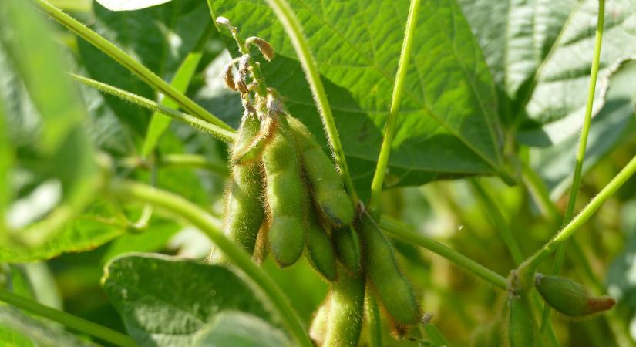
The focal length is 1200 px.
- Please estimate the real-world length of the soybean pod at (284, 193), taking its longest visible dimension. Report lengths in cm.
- 4.5 cm
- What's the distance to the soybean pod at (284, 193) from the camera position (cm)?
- 35.0 cm
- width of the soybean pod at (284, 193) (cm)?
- 1.0 cm
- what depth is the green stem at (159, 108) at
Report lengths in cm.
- 38.4 cm
